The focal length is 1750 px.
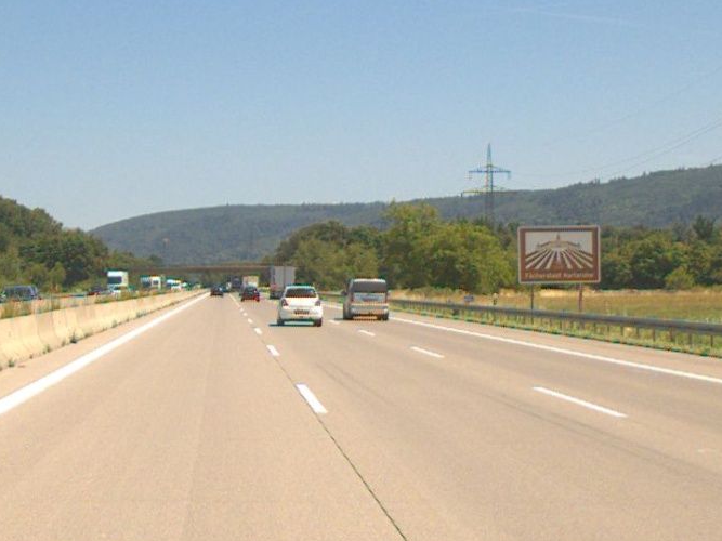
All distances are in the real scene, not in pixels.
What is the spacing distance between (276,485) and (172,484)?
2.66 ft

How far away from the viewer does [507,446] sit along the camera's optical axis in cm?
1725

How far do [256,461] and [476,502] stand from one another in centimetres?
329

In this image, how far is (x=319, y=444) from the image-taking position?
56.5ft

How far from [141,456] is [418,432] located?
401 cm

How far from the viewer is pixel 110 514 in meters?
11.8

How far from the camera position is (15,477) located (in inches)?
549

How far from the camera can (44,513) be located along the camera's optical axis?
11.7m

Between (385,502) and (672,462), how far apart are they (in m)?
4.23

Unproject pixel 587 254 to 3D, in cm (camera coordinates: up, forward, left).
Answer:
(66, 7759, -1002)

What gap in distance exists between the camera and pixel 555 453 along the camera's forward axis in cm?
1656

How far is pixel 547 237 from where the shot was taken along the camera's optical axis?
77.6 metres

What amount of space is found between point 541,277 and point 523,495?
6467cm

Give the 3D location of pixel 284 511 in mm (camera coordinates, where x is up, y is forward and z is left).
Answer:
(-1596, 12128, 534)

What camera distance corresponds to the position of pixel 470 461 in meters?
15.8

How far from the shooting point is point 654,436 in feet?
61.5

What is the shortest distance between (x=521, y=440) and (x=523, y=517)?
236 inches

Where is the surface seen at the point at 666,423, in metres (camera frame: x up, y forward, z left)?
(-1.71, 20.52, -3.56)
